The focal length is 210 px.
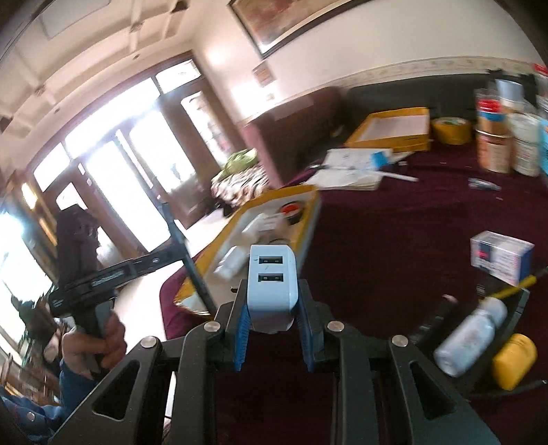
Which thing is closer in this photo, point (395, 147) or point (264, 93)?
point (395, 147)

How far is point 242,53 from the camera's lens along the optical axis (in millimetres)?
2054

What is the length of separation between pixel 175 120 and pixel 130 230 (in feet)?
5.785

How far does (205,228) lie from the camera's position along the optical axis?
9.021 ft

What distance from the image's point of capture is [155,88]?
2.388 meters

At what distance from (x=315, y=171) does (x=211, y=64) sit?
3.247 m

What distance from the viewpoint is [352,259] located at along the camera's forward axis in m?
0.278

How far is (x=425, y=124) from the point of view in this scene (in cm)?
50.0

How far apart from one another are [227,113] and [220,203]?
5.075 feet

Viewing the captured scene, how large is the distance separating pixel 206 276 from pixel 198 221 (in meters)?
2.880

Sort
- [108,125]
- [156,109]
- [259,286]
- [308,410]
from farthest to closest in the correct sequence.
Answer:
1. [156,109]
2. [108,125]
3. [308,410]
4. [259,286]

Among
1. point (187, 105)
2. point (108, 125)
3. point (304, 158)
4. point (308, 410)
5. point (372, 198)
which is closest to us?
point (308, 410)

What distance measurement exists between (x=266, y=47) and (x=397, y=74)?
4.809 feet

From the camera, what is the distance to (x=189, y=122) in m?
2.815

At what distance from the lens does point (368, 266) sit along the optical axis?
0.256m

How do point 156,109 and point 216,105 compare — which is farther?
point 216,105

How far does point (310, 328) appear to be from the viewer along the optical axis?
74 mm

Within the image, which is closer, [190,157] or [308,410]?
[308,410]

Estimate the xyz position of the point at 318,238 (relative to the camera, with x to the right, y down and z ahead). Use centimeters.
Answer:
(7.5, 2.7, 34.8)

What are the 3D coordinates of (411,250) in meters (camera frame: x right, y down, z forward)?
(0.181, 0.036, 0.237)

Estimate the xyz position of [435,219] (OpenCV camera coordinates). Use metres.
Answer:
(0.239, -0.006, 0.250)

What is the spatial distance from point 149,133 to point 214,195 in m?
1.396

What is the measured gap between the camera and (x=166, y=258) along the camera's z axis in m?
0.207
